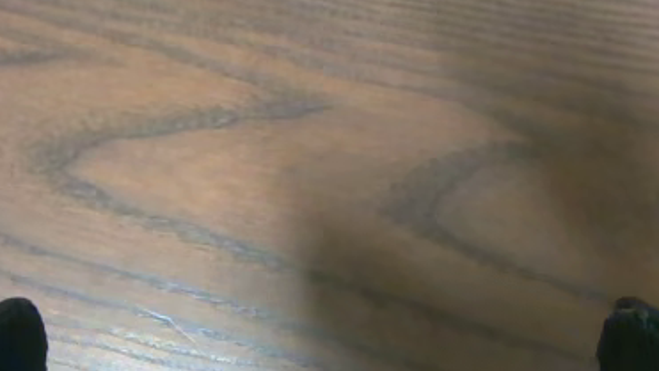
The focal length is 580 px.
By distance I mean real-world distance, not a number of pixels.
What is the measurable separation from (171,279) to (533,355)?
0.12 metres

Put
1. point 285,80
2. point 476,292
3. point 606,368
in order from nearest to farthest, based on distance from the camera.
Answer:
point 606,368 → point 476,292 → point 285,80

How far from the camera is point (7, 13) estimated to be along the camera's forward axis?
0.24 meters

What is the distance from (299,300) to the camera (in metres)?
0.20

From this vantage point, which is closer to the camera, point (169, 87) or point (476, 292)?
point (476, 292)

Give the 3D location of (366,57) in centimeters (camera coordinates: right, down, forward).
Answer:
(1.5, -5.1, 22.8)

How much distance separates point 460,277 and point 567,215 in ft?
0.15

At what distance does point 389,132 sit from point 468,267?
0.06 meters

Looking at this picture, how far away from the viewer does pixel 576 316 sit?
0.20 metres

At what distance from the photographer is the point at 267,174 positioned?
0.706ft

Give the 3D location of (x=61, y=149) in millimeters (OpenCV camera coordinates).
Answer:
(-104, -14, 220)

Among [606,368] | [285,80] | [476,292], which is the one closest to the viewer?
[606,368]

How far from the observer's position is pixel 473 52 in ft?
0.75

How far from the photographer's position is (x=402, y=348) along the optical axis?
19.7cm

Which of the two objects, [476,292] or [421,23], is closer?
[476,292]

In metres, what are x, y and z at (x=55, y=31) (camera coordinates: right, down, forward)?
(-0.116, -0.065, 0.236)

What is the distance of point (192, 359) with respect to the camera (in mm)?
197

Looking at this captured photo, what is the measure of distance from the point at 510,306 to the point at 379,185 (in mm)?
61

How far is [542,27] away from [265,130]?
0.12 metres

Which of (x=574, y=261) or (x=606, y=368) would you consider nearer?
(x=606, y=368)

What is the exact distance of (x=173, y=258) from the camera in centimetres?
20.7

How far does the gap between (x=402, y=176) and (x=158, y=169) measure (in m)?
0.09

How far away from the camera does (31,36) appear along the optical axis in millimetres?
236
